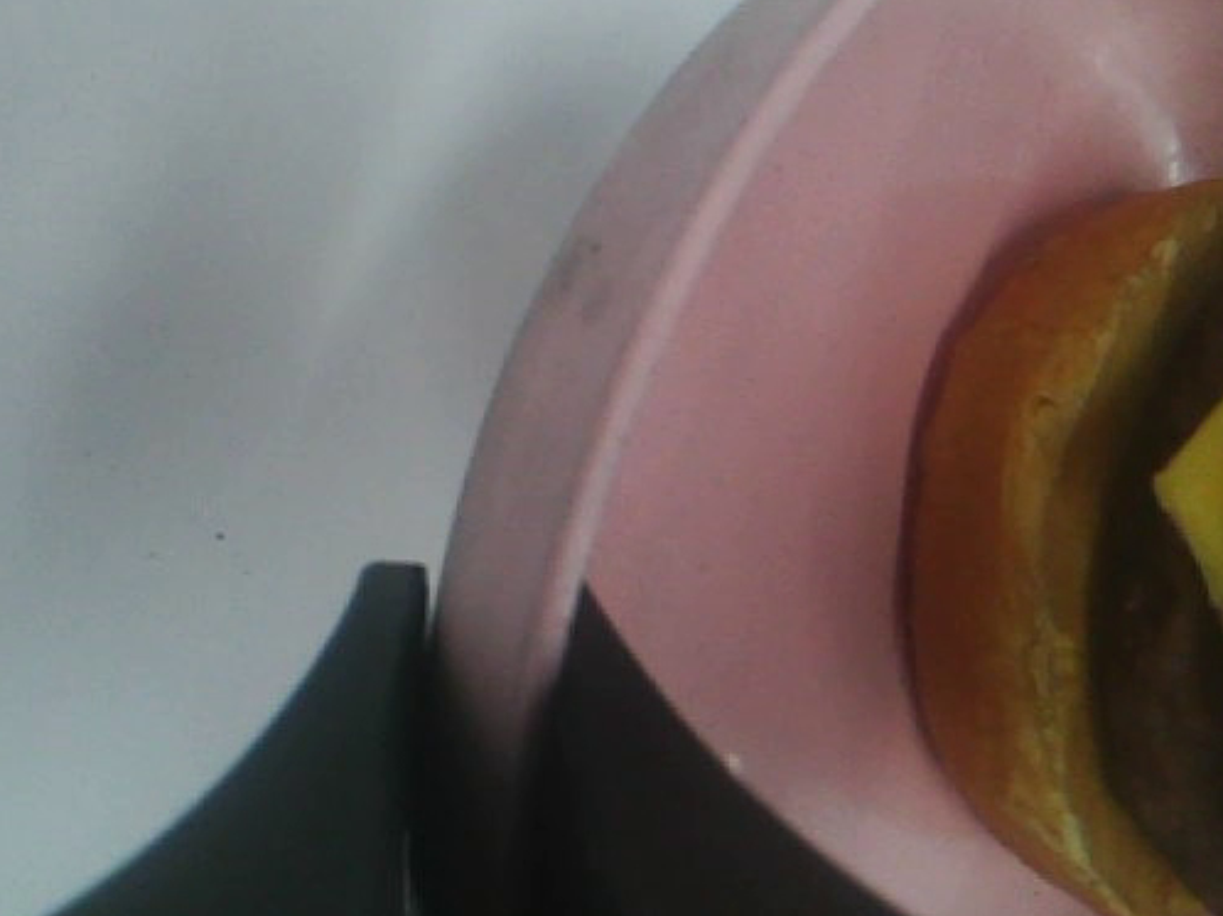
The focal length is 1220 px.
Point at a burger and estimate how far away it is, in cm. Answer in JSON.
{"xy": [1091, 575], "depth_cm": 14.2}
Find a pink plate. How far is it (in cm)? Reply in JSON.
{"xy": [735, 406], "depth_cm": 14.4}
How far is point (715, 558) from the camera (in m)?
0.143
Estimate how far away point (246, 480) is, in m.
0.222
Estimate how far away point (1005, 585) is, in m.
0.145
